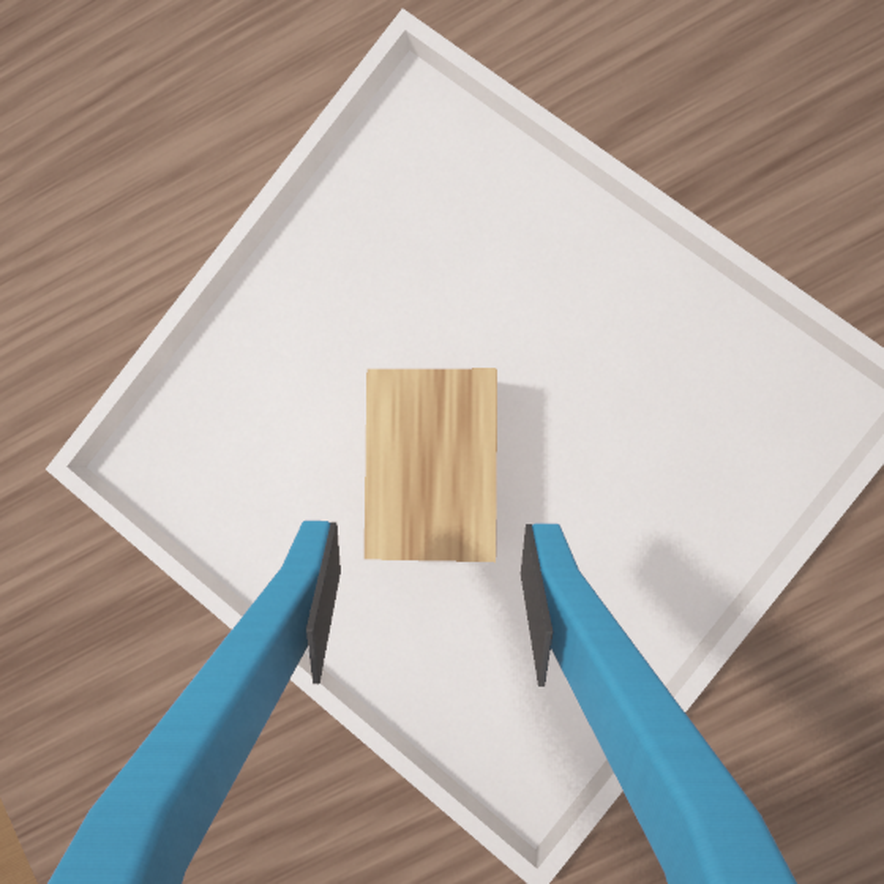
**Is 50 mm more than the distance from the fingertips to the tray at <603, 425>?**
No

**Gripper-frame vertical error to the spot at <501, 786>, in mm?**
Down by 128 mm

**which way to nudge the arm for the spot at <851, 537>, left or right**
Right

